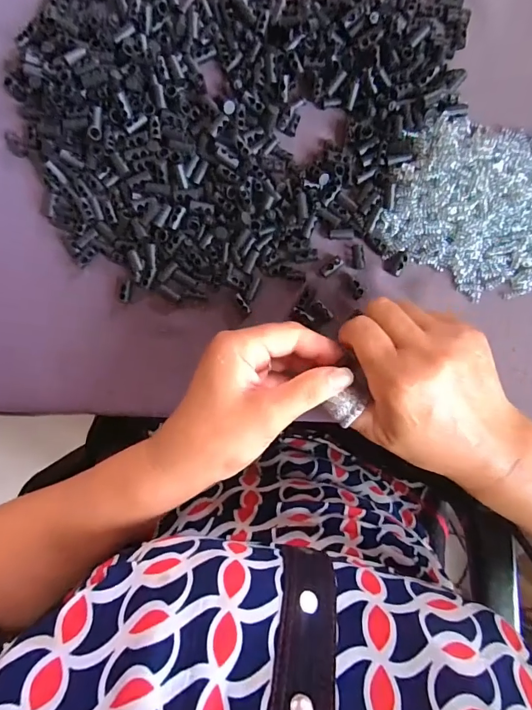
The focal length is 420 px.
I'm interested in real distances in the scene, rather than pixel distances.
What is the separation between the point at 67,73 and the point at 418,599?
1.375 feet

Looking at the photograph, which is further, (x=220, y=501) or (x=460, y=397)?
(x=220, y=501)

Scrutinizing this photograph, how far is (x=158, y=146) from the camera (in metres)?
0.306

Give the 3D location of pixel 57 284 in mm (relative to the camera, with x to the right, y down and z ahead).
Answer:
(-165, -56, 329)

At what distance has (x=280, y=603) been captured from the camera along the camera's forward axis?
21.8 cm

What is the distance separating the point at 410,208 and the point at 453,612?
259 millimetres

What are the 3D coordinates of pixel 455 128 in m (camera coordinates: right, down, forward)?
(0.138, -0.165, 0.296)

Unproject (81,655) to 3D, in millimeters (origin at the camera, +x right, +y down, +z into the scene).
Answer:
(-84, 136, 195)

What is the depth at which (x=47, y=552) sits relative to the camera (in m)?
0.258

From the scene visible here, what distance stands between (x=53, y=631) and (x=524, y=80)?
45.9cm

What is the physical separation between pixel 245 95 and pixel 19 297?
233 mm

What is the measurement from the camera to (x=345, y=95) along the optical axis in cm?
31.1

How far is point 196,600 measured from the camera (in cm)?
21.0

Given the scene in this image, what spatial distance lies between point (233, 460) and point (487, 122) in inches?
12.29

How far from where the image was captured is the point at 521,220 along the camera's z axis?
299 mm

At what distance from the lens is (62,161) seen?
318 mm

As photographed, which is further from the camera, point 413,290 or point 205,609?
point 413,290

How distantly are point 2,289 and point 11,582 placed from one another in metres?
0.208

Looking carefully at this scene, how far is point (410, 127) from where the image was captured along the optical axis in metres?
0.300

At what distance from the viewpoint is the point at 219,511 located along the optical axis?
312mm

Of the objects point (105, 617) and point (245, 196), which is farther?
point (245, 196)

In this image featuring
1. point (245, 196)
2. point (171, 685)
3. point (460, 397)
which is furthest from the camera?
point (245, 196)

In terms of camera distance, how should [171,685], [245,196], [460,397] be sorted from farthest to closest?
1. [245,196]
2. [460,397]
3. [171,685]
